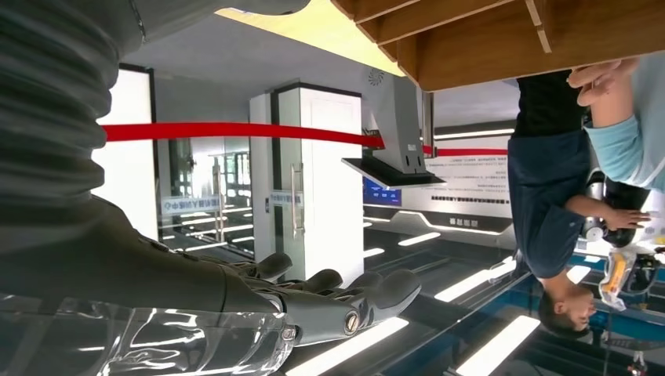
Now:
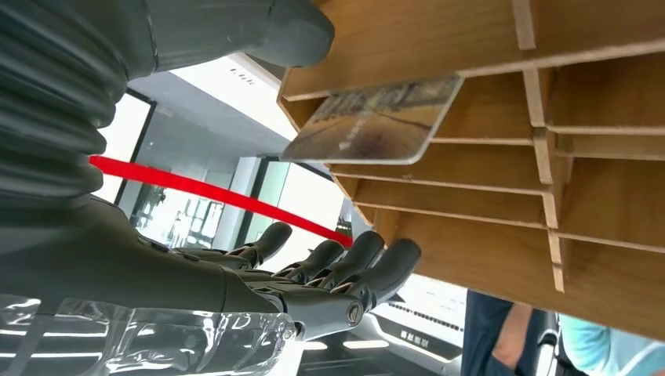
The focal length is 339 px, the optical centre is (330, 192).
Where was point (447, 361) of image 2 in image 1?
[499, 233]
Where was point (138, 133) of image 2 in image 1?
[149, 104]
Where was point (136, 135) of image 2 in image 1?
[149, 107]
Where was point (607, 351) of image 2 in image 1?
[640, 155]
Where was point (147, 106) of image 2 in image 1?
[146, 75]
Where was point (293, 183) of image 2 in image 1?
[307, 110]
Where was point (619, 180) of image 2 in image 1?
out of view
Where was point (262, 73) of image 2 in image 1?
out of view
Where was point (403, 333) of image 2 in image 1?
[452, 220]
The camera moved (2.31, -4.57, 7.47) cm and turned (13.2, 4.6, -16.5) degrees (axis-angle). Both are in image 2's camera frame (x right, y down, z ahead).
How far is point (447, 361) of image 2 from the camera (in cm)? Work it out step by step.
Same point in image 1: (499, 233)
Lens distortion: small
Without the rotation = (499, 233) rotated by (-13.2, -4.6, 16.5) degrees = (447, 358)
Shift in y = 358 − 361 = -3 px, too small to triangulate
Depth by eye ≈ 595.4 cm
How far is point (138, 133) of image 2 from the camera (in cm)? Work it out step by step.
Same point in image 1: (149, 104)
Lens distortion: small
Without the rotation = (149, 104) rotated by (-13.2, -4.6, 16.5) degrees = (145, 130)
Shift in x = 145 − 138 = 7 px, too small to triangulate
Depth by eye ≈ 299.1 cm
